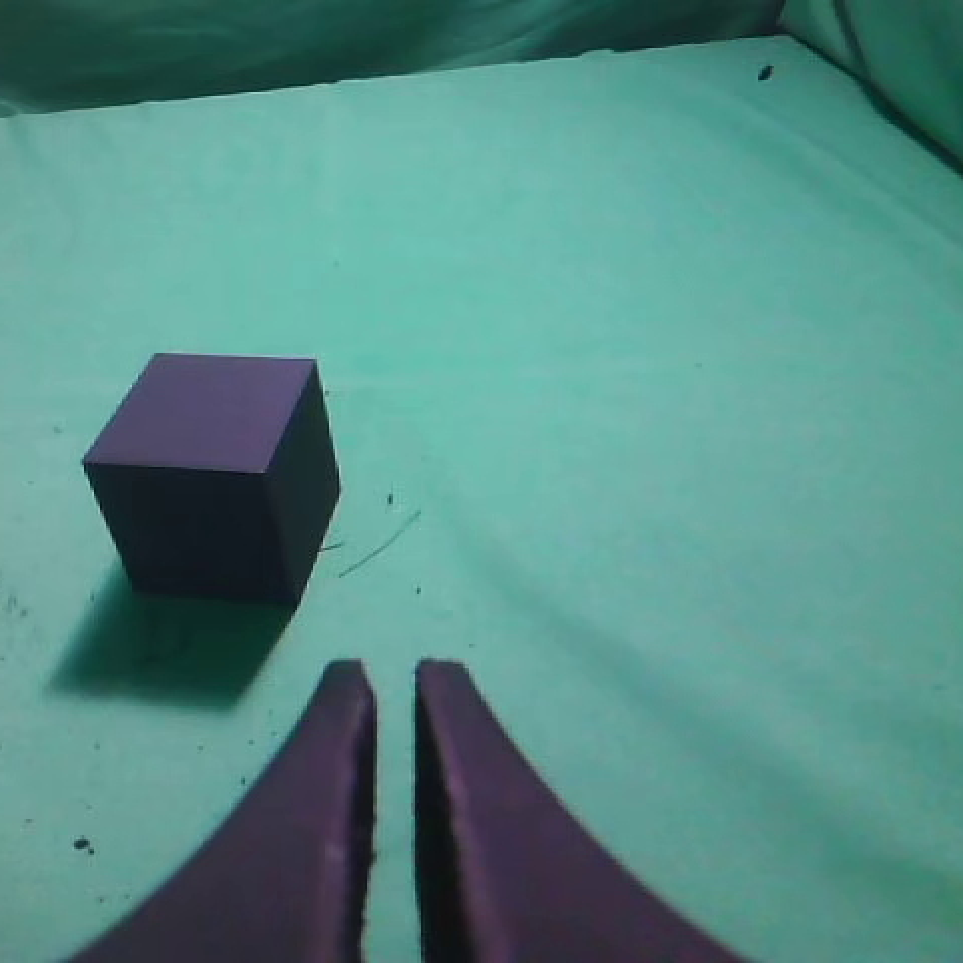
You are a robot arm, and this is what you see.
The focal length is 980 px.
How far is the fingertip position from the cube block at (213,472), in m? A rough figure will do.

Around 0.16 m

